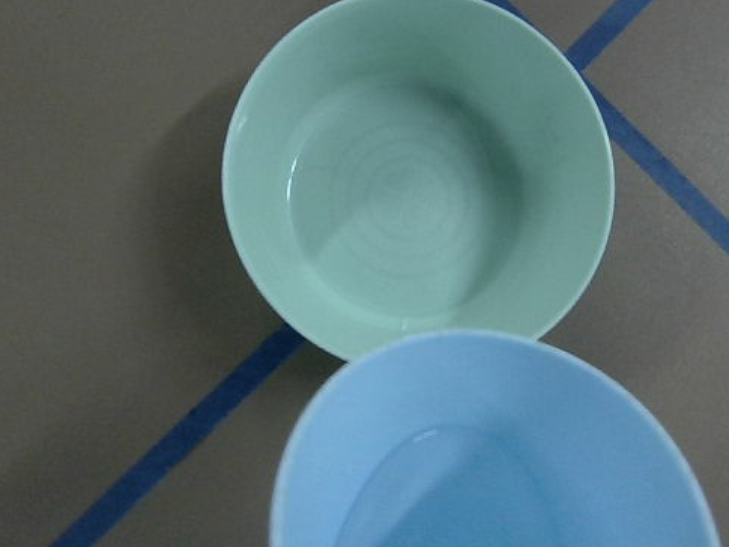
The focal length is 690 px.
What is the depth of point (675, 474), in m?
0.14
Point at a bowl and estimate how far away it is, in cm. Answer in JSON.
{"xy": [418, 164], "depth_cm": 25.1}
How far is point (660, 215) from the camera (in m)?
0.26
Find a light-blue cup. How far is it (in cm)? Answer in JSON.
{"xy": [451, 424], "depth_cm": 16.1}
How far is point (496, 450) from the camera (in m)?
0.16
